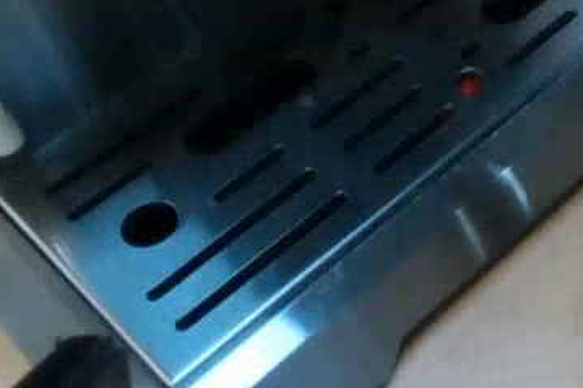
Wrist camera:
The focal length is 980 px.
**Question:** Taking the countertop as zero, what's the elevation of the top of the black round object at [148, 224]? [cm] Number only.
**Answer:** 5.6

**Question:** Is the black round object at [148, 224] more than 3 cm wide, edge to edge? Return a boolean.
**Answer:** False

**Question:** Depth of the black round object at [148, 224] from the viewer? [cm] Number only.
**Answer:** 32.1

